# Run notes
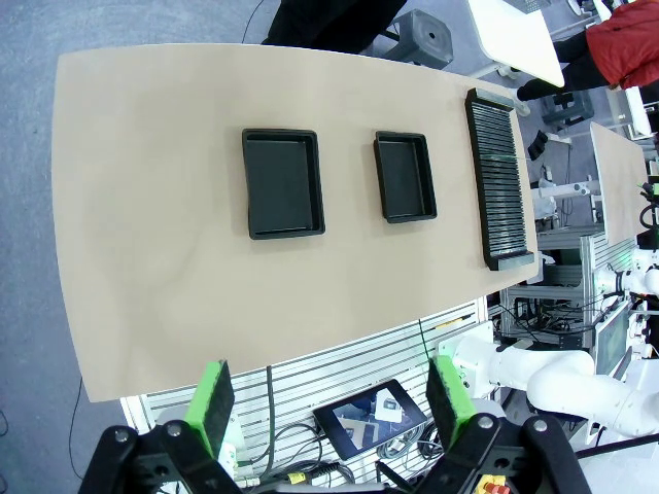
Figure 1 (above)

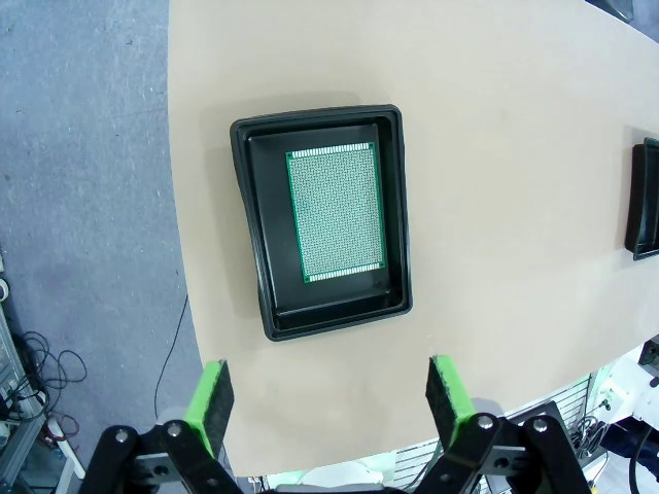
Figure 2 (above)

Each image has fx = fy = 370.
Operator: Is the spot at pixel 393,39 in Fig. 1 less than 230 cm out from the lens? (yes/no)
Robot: yes
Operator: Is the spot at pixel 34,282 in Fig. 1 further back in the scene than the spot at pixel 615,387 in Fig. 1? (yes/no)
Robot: yes
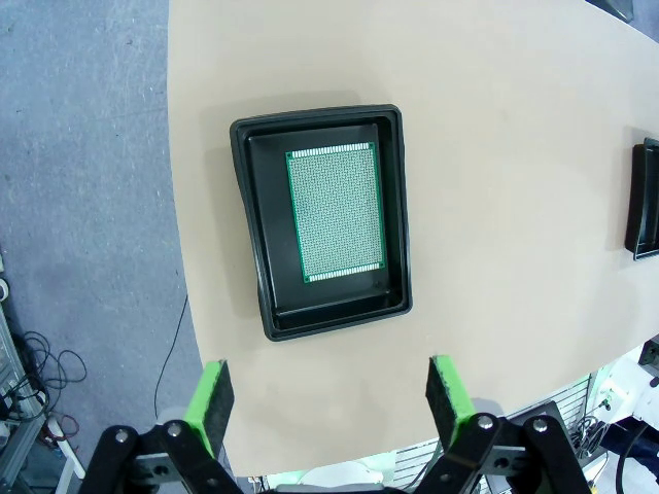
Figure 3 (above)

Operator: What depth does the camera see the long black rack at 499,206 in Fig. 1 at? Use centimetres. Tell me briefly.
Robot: 91.2 cm.
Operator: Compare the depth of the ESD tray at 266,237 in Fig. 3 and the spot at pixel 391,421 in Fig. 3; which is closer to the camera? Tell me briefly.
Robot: the ESD tray at 266,237 in Fig. 3
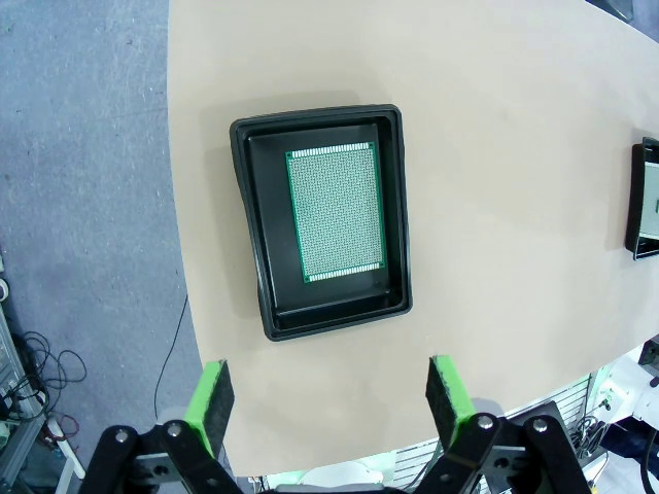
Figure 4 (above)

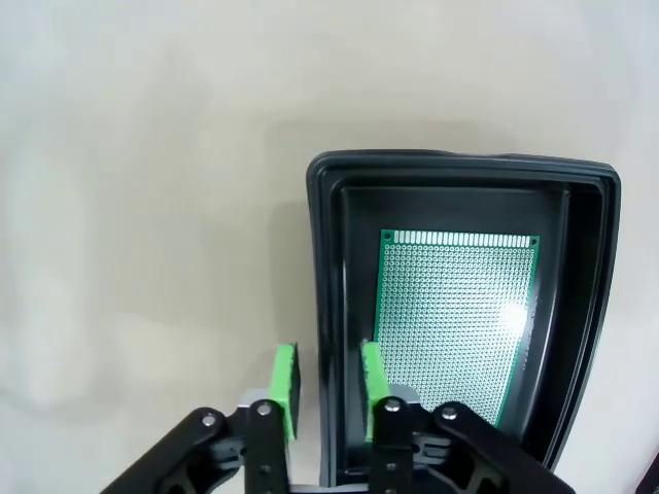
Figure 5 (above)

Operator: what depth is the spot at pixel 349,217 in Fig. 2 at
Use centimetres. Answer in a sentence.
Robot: The camera is 33.4 cm from the spot at pixel 349,217 in Fig. 2.
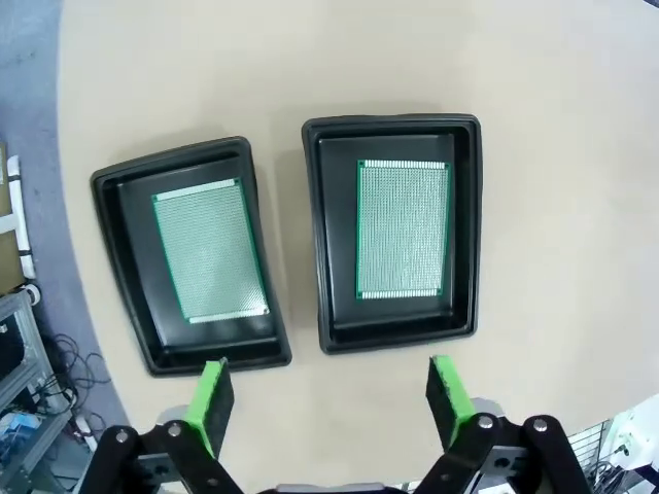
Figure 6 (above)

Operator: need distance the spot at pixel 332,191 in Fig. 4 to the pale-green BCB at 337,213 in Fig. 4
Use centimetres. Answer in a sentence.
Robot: The distance is about 2.0 cm.
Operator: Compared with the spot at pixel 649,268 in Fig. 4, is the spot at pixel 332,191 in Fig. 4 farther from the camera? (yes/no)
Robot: no
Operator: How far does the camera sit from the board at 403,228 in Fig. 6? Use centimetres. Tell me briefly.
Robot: 31.2 cm from the camera.
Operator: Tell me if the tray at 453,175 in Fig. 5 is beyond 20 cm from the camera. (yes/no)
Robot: no
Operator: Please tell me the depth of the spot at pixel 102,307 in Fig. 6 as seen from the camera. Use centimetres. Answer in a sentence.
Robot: I'd say 31.2 cm.
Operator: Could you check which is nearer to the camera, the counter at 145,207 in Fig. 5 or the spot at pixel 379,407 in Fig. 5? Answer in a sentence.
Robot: The spot at pixel 379,407 in Fig. 5 is in front.
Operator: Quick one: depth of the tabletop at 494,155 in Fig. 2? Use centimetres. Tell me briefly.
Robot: 35.8 cm from the camera.
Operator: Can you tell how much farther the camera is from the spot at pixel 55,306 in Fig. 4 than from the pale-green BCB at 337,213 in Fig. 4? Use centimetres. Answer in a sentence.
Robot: That's about 75.8 cm.
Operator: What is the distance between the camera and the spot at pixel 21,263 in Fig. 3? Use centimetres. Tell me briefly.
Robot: Approximately 101.3 cm.
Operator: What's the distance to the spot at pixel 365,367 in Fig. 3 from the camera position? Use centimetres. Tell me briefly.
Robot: Somewhere near 38.6 cm.
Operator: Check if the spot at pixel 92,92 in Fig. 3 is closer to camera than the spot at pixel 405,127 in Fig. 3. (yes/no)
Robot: no
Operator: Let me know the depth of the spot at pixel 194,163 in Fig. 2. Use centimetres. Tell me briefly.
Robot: 29.1 cm, roughly.
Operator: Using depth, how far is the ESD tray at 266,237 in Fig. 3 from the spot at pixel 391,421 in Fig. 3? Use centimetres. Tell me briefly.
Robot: Close to 27.5 cm.
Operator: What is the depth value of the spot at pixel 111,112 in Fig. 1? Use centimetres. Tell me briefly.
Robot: About 50.9 cm from the camera.
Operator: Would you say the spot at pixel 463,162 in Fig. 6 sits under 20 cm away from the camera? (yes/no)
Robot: no
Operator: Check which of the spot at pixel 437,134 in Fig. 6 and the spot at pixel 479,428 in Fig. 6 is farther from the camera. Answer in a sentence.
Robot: The spot at pixel 437,134 in Fig. 6, it's more distant.
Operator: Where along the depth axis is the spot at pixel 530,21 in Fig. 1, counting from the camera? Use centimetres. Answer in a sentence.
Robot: It's 115.1 cm away.
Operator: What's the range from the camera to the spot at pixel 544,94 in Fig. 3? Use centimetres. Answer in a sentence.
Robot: The depth is 35.3 cm.
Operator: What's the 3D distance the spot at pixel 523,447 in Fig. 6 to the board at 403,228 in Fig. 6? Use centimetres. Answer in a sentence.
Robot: I get 24.0 cm.
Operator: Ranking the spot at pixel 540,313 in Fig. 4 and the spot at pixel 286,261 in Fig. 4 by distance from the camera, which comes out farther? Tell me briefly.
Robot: the spot at pixel 540,313 in Fig. 4
